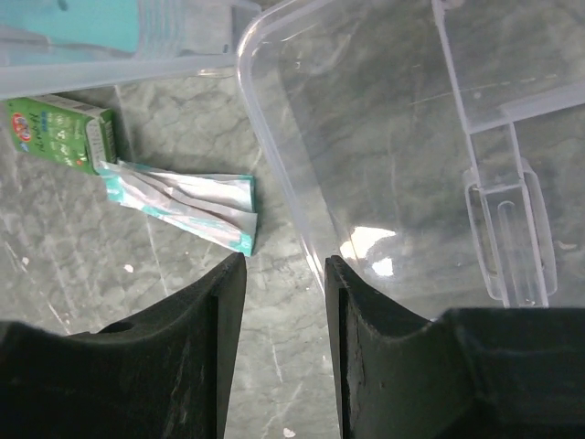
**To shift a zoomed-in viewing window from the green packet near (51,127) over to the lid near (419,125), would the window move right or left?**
right

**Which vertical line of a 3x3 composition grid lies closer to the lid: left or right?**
right

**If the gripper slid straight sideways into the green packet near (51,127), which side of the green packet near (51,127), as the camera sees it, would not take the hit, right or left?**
left

